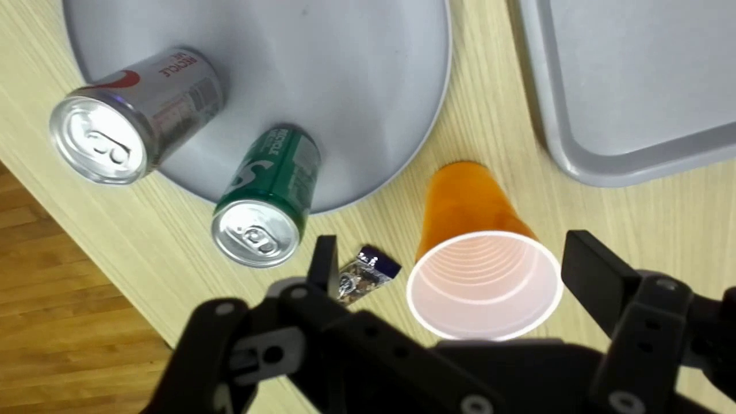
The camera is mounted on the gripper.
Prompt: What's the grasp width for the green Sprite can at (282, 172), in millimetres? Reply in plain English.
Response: The green Sprite can at (282, 172) is roughly 53 millimetres across.

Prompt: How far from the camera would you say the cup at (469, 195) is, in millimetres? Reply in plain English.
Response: The cup at (469, 195) is at a depth of 289 millimetres.

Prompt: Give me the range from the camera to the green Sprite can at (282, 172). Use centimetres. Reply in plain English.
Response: In camera coordinates, the green Sprite can at (282, 172) has a depth of 27 centimetres.

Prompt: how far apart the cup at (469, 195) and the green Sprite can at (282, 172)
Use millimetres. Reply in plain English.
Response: The Euclidean distance from the cup at (469, 195) to the green Sprite can at (282, 172) measures 127 millimetres.

